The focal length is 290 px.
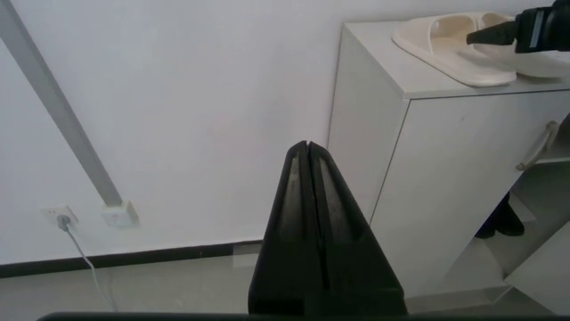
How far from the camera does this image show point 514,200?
2.239ft

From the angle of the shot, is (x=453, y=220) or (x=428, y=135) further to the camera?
(x=453, y=220)

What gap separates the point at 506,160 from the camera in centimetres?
40.5

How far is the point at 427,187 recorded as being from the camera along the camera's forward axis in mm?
415

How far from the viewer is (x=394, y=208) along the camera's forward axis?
0.434 metres

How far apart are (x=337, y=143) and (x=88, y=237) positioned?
0.662 m

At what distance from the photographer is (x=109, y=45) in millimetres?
466

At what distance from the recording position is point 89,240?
2.430 ft

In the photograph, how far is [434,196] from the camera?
0.433 m

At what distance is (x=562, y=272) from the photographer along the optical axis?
0.615 m

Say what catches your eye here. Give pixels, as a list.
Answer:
- pale bar handle (543, 151)

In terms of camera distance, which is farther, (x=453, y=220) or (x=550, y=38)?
(x=453, y=220)

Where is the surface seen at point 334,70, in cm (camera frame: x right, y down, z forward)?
(9.4, -17.4, 54.6)

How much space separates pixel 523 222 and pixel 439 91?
56.5 cm

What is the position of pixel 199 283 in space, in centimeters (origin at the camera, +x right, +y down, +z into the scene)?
(-23.5, 33.6, 80.9)

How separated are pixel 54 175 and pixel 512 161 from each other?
0.826 m

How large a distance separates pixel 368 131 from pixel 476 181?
18.0 cm

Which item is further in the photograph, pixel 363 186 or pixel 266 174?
pixel 266 174
